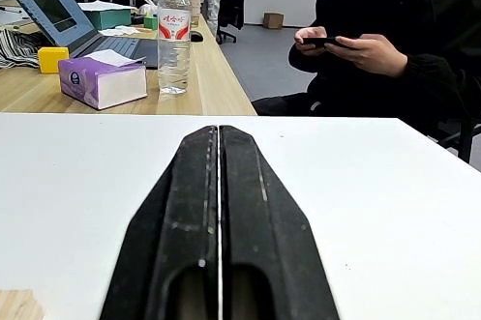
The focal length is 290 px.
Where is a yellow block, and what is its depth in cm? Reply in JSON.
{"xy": [49, 56], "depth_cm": 62.8}
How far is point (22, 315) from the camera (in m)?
0.16
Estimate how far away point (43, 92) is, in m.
0.54
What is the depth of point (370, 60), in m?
0.71
